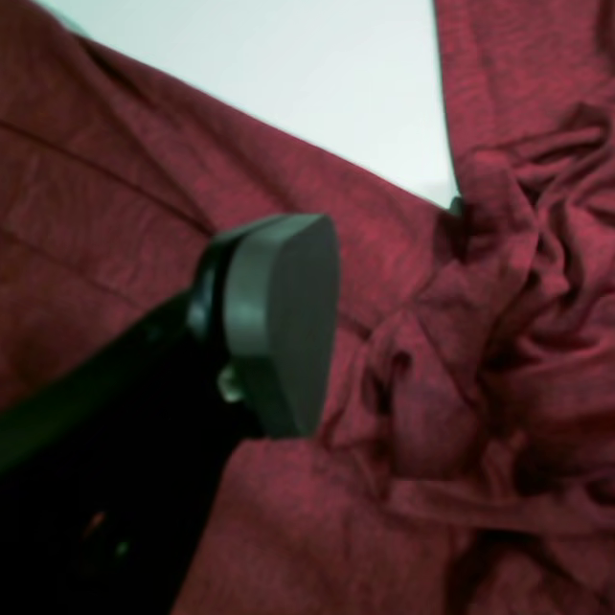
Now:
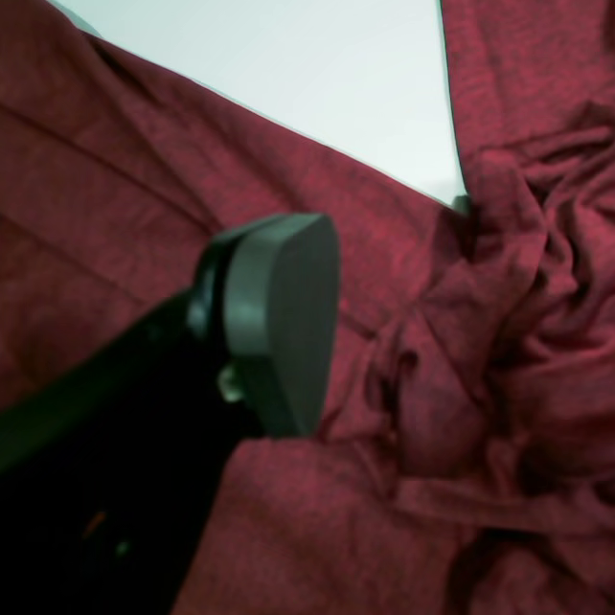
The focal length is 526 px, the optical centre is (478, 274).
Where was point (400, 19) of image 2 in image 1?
[393, 22]
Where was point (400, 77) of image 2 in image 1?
[394, 79]
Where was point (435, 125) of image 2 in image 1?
[428, 127]
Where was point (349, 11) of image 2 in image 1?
[342, 13]
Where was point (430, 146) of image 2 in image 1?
[424, 148]
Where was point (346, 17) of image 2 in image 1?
[339, 20]
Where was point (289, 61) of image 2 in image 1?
[283, 64]
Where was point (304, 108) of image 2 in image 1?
[297, 111]
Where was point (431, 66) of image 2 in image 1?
[424, 69]
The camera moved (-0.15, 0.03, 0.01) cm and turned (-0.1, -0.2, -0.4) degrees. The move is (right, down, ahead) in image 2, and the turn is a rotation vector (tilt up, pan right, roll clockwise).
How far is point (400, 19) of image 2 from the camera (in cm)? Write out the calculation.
Same point in image 1: (393, 22)
Lens distortion: small
With the camera's turn undone = (393, 22) rotated by (0.1, 0.2, 0.4) degrees = (397, 20)
Disparity in x = 397 - 400 = -3 px, too small to triangulate
Depth ≈ 20.5 cm
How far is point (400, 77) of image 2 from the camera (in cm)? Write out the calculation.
Same point in image 1: (394, 79)
Lens distortion: small
With the camera's turn undone = (394, 79) rotated by (0.1, 0.2, 0.4) degrees = (397, 77)
Disparity in x = 397 - 400 = -3 px, too small to triangulate
Depth ≈ 20.5 cm
